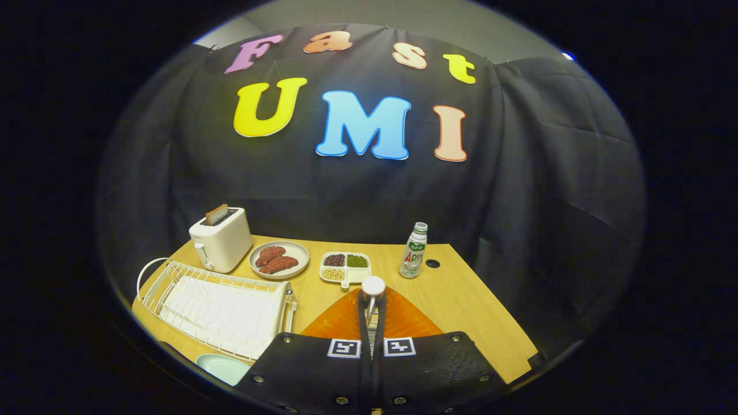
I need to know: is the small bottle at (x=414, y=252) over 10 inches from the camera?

Yes

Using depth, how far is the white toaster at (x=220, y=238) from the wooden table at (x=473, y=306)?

Roughly 29.3 inches

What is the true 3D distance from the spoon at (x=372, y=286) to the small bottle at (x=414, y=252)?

Roughly 16.6 inches

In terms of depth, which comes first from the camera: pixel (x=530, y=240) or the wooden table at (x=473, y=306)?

The wooden table at (x=473, y=306)

